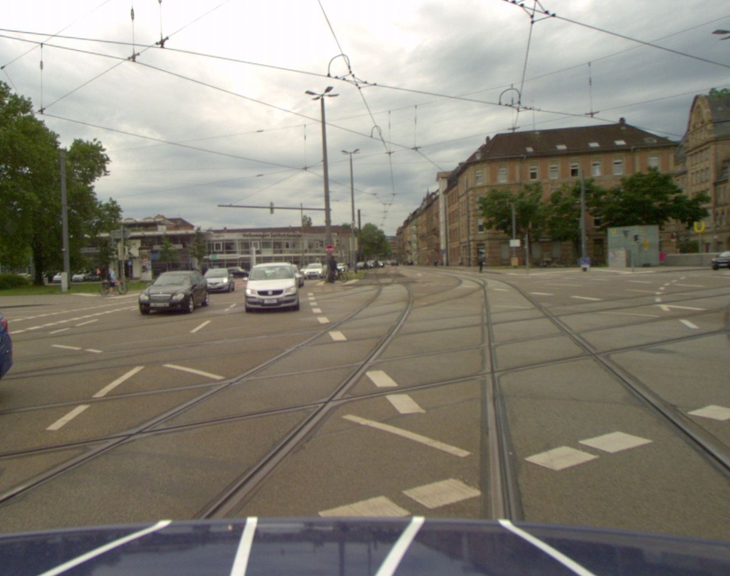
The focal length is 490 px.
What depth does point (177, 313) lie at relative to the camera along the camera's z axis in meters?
16.3

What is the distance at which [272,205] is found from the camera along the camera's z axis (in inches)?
1404

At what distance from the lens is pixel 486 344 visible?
388 inches

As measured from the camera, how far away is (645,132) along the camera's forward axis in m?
76.0

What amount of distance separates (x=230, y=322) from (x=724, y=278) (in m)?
23.8

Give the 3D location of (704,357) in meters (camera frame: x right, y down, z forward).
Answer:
(4.80, 1.01, 8.71)

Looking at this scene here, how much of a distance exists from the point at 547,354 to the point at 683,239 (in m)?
86.6

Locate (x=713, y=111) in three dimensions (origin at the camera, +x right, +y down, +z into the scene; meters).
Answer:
(51.87, -27.69, 90.45)

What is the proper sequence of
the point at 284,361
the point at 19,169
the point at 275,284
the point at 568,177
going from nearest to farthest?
the point at 284,361
the point at 275,284
the point at 19,169
the point at 568,177

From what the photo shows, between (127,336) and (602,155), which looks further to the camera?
(602,155)

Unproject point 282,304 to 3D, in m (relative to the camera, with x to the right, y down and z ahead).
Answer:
(-2.84, 0.56, 15.94)

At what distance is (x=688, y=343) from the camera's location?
10.1m

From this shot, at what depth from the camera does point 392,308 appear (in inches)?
639

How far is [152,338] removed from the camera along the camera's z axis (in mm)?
10747

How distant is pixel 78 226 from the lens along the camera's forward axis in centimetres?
4531

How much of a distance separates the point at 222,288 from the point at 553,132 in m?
64.4

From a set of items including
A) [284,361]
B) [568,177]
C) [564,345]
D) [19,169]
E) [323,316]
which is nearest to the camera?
[284,361]

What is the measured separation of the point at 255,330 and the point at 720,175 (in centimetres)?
9571

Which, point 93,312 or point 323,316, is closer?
point 323,316

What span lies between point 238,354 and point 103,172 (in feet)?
179

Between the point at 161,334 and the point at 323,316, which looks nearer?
the point at 161,334

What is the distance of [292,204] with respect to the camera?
35.5 meters

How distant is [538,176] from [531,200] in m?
6.43
